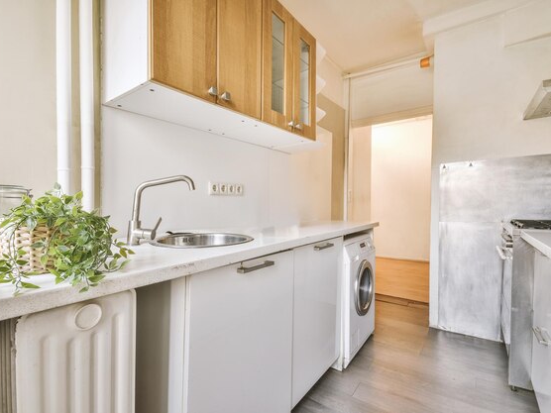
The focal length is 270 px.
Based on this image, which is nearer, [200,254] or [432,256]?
[200,254]

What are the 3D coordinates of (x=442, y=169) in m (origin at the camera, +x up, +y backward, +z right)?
(0.32, -2.43, 1.44)

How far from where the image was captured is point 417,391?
1583mm

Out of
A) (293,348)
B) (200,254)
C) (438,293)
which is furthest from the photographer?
(438,293)

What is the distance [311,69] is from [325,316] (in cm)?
163

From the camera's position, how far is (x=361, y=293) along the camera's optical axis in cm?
198

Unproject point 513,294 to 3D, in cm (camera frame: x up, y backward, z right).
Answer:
(-49, -158, 132)

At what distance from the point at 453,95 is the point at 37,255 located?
9.71ft

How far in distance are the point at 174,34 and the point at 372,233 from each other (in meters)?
2.00

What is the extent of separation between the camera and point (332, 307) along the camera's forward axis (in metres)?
1.65

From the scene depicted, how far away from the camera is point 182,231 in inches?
58.8

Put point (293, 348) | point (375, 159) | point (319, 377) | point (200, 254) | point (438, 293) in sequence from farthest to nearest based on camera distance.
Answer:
1. point (375, 159)
2. point (438, 293)
3. point (319, 377)
4. point (293, 348)
5. point (200, 254)

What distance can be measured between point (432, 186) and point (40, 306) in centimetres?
278

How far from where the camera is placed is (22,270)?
1.91 feet

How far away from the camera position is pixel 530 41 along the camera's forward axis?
2.17m

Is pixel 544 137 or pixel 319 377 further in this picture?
pixel 544 137

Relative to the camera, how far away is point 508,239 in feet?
5.96

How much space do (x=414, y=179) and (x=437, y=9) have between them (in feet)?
11.8

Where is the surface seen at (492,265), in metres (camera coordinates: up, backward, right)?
(-0.47, -2.24, 1.71)

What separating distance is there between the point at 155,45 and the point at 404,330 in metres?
2.64

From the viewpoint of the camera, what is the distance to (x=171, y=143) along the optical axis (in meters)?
1.45

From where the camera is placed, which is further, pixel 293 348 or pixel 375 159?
pixel 375 159

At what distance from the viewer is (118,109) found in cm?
123
